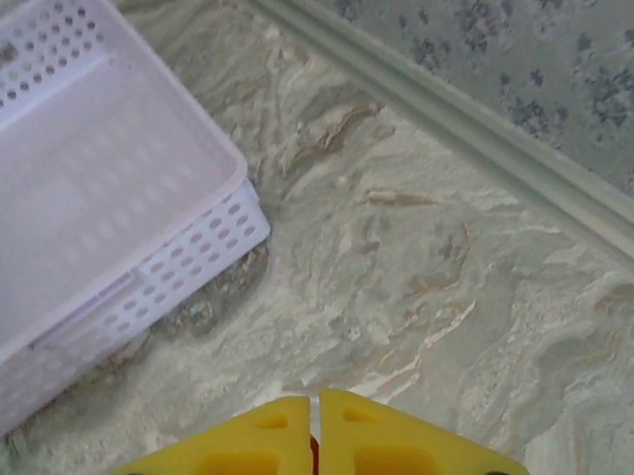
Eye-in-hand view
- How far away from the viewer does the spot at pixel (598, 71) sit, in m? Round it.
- 0.32 m
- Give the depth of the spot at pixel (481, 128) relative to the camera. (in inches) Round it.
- 16 in
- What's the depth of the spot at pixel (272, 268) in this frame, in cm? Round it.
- 37 cm
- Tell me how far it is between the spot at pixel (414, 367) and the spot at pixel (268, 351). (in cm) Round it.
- 9 cm
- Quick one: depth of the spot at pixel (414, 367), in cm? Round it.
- 31 cm
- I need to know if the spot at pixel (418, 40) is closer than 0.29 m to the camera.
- No
